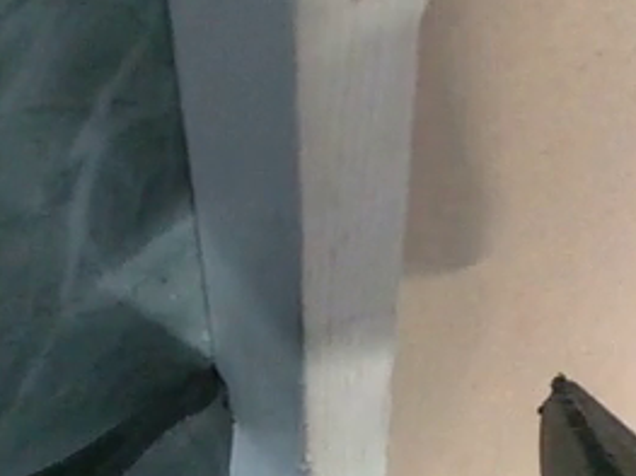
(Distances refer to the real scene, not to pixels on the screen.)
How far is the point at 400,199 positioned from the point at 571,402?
0.036 m

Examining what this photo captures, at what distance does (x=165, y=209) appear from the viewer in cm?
12.3

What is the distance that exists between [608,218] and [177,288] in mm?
100

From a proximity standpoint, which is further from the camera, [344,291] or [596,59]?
[596,59]

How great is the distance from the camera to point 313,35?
0.091 metres

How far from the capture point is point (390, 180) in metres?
0.111

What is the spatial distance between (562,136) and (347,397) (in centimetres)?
6.2

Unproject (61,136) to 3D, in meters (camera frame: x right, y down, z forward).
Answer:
(-0.025, -0.010, 0.107)

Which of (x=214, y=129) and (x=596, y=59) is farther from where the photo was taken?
(x=596, y=59)

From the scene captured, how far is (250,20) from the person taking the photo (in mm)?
95

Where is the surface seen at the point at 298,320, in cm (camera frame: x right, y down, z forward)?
(-0.2, 0.9, 11.8)

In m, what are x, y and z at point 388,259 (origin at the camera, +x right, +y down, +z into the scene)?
(0.008, 0.003, 0.120)

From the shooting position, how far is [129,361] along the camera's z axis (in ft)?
0.444

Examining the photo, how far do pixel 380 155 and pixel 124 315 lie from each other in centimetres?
4.1

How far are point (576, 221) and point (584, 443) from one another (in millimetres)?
88

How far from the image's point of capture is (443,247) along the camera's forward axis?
162mm

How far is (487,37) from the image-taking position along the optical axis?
5.43 inches

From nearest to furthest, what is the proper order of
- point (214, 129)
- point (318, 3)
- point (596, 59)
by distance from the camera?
point (318, 3)
point (214, 129)
point (596, 59)

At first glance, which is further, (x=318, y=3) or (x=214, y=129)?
(x=214, y=129)

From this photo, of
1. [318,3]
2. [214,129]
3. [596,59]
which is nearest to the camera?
[318,3]

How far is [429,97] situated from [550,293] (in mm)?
78

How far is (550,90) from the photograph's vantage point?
15.8 centimetres

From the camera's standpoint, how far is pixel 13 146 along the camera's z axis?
104 mm
